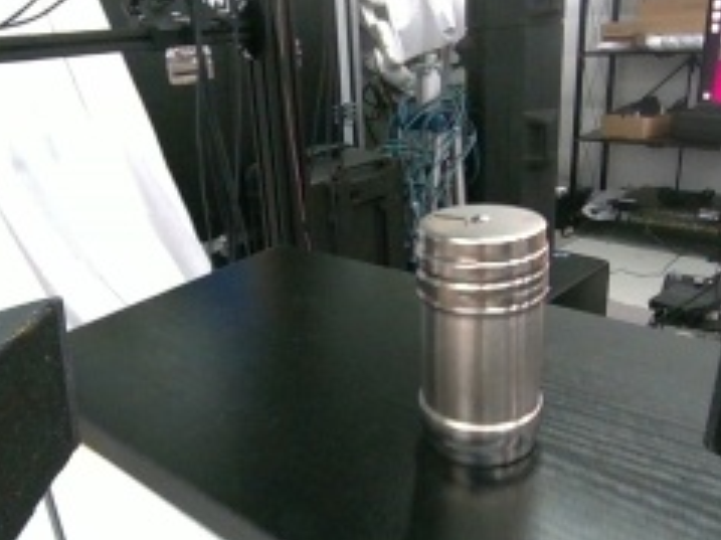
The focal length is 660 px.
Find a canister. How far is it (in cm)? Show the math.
Position in the image: (481, 333)
Endpoints: (482, 206), (482, 469)
Size in pixels = 469 - 206 = 263 px
Physical size ≈ 8.6 cm
Distance from the camera = focal length × physical size / size in pixels = 660 × 8.6 / 263 = 21.6 cm
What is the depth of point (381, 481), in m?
0.21
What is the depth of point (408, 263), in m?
2.40
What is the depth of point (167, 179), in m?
1.97
